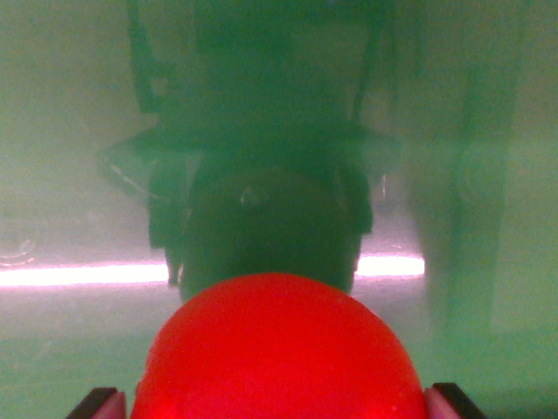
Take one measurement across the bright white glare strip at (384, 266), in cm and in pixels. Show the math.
Actual size ≈ 2.1 cm
Edge pixels: (357, 266), (424, 266)
Size in pixels = 424 − 357 = 67 px
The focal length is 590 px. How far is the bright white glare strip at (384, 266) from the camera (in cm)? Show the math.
Depth = focal length × actual size / size in pixels = 590 × 2.1 / 67 = 18.5 cm
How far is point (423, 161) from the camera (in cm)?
17.5
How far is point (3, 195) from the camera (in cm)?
17.1
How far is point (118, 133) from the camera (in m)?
0.167
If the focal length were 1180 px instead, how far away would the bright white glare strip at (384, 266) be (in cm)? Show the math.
Depth = focal length × actual size / size in pixels = 1180 × 2.1 / 67 = 37.0 cm
